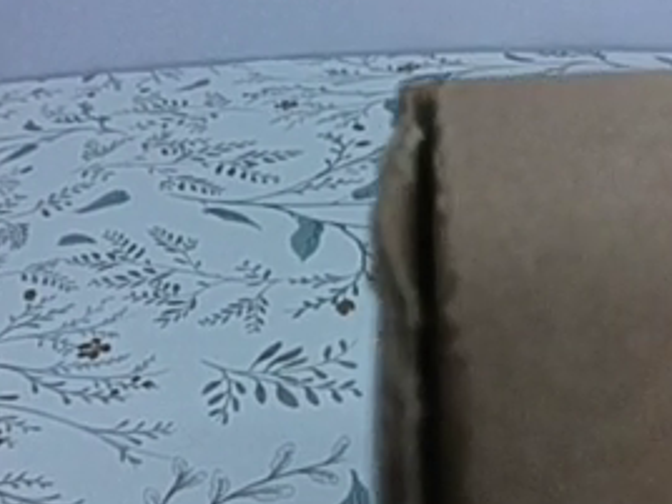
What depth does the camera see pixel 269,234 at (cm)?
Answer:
41.1 centimetres
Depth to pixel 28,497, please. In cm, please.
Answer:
28.2 centimetres
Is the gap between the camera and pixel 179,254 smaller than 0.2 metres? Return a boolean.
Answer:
False
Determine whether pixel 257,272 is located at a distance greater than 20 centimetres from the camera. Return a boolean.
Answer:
True
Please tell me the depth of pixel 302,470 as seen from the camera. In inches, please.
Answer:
11.0 inches
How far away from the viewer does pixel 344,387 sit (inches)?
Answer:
12.3 inches
